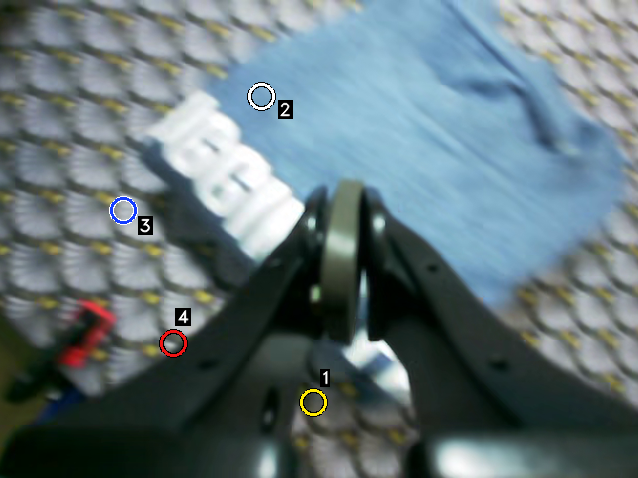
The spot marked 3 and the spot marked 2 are 10.6 cm apart.
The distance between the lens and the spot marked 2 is 22.8 cm.
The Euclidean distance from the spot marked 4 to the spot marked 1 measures 8.5 cm.
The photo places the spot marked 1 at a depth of 20.9 cm.
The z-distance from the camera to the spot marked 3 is 22.8 cm.
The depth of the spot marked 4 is 21.2 cm.
